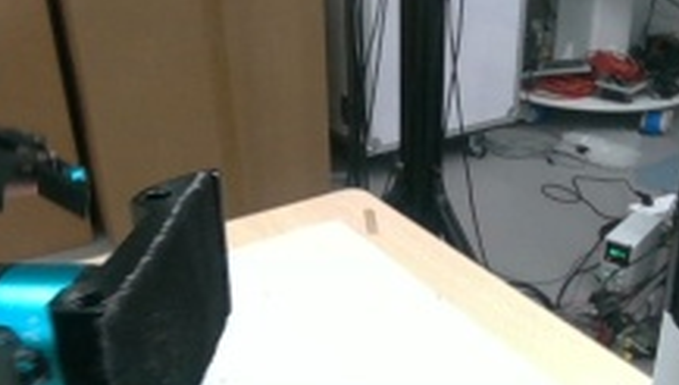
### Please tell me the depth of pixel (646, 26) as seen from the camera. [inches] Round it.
130 in, roughly.

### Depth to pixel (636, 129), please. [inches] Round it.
Depth: 112 in.

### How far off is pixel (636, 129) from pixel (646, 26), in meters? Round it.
Around 0.76 m.

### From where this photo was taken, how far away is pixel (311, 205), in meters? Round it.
Roughly 0.86 m from the viewpoint.

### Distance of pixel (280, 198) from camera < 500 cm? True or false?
true

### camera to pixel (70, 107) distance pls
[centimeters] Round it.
Estimated at 201 cm.

